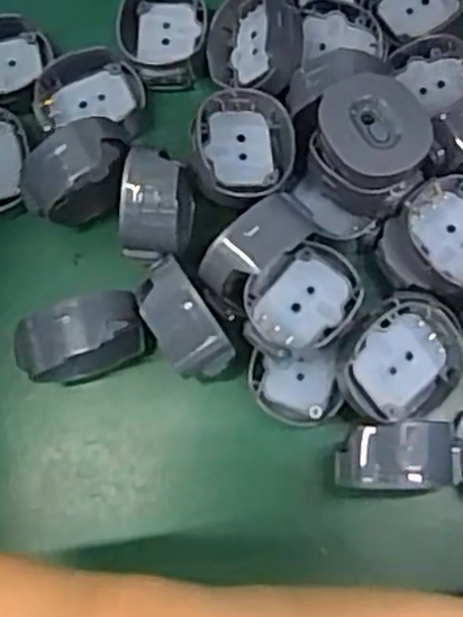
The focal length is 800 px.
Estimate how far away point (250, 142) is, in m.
0.199
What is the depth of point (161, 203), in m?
0.191
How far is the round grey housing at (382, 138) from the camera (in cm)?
20.0
